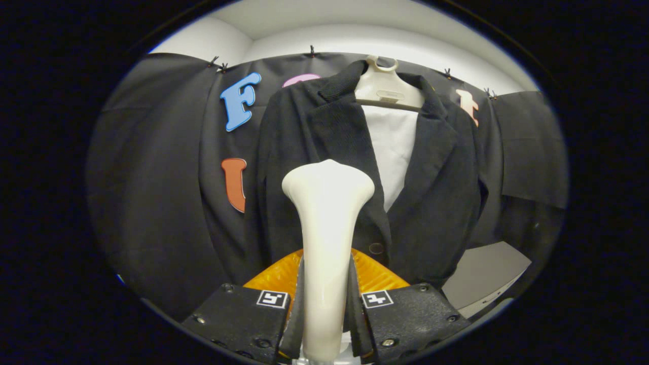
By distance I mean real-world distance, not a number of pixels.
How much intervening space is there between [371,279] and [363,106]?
23.9 cm

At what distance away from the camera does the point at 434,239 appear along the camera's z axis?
20.6 cm

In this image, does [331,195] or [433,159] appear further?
[433,159]

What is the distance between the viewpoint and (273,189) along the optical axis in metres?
0.21

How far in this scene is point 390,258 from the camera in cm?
20.5

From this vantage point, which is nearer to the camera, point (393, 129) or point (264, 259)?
point (393, 129)

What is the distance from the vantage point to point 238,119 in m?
0.63

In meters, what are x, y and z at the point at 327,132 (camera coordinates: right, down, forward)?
(-0.002, -0.080, 0.207)

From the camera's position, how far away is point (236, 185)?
2.200 feet

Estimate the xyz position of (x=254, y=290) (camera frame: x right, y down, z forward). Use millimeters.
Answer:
(-40, 65, 62)

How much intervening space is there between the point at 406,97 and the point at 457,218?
247mm

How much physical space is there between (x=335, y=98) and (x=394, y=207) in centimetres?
19.2

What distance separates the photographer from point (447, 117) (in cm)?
19.4

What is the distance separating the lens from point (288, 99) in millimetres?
222

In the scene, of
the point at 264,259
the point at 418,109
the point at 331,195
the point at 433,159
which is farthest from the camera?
the point at 264,259

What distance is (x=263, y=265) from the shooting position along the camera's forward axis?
9.35 inches

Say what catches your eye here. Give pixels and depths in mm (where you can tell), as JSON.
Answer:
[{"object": "white inner panel", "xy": [393, 147], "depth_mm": 207}, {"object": "pale hanger", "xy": [384, 87]}]

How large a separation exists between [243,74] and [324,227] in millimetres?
987
